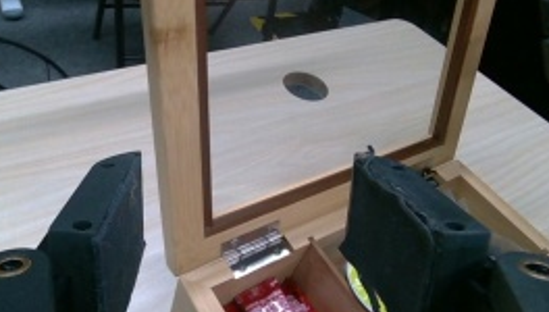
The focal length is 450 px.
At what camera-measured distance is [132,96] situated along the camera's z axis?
1.365 feet

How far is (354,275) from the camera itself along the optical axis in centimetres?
25.1

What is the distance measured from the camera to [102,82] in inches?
16.51

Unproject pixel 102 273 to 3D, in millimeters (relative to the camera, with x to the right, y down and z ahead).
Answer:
(-29, 20, 73)

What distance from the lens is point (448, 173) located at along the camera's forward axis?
33.6 cm

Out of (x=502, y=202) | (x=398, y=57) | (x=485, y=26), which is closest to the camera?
(x=398, y=57)

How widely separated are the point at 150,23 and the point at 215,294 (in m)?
0.139

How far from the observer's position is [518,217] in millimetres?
323

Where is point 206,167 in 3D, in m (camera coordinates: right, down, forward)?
(-0.032, 0.005, 0.208)

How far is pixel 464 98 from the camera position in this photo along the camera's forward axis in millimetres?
326

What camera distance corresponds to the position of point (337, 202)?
281mm

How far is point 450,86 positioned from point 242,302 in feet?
0.640

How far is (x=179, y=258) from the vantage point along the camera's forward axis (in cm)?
22.0

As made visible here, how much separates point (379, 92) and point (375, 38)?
0.035 metres

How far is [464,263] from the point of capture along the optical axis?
0.250ft

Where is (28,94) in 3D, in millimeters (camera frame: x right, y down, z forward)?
(-222, -56, 381)

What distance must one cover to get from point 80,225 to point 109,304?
15 mm

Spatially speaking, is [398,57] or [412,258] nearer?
[412,258]

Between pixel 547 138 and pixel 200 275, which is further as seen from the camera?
pixel 547 138

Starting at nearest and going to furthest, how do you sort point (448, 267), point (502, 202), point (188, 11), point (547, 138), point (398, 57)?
point (448, 267), point (188, 11), point (398, 57), point (502, 202), point (547, 138)

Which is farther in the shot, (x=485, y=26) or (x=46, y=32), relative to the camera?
(x=46, y=32)

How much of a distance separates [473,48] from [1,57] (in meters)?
1.408

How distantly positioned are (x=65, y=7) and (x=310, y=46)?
1.627m
